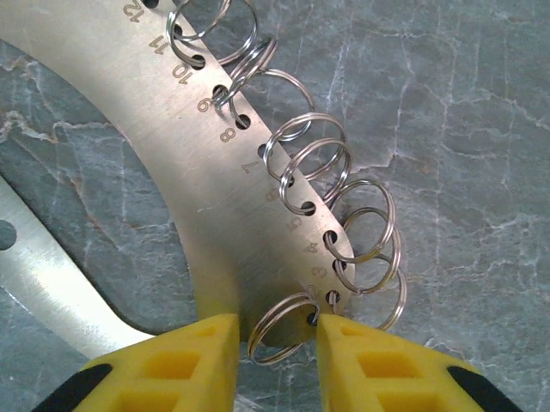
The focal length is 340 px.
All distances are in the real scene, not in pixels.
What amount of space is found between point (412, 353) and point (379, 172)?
0.051 m

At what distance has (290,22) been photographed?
0.095 meters

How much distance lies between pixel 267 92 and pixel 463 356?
0.101m

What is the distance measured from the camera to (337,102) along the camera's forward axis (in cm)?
9.7

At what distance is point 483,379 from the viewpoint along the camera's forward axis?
59 mm

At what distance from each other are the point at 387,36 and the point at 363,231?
0.058 m

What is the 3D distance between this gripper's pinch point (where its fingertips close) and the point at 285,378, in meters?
0.018

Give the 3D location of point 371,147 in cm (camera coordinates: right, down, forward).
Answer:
(2.7, -1.7, 9.9)

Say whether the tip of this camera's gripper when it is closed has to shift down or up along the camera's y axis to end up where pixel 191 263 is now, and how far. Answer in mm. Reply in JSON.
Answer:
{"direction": "up", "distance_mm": 18}

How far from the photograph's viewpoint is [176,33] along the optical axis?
0.092 meters

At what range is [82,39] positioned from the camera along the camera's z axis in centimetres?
8.9

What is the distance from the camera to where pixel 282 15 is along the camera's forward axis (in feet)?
0.311

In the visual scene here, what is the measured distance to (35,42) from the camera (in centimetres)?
8.9

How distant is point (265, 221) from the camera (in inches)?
3.76

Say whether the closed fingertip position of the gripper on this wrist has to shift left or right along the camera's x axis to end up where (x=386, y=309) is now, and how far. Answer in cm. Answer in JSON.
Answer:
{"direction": "right", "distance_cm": 3.2}

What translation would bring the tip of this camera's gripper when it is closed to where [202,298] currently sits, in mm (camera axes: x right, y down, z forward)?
(-22, -8, 1)

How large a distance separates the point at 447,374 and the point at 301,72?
0.081 meters

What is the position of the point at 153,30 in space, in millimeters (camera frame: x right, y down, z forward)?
(-34, -47, 90)

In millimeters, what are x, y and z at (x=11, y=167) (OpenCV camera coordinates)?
(-72, -10, 89)

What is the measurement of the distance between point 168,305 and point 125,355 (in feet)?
0.090

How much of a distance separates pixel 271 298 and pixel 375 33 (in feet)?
0.272

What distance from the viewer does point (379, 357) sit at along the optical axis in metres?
0.070
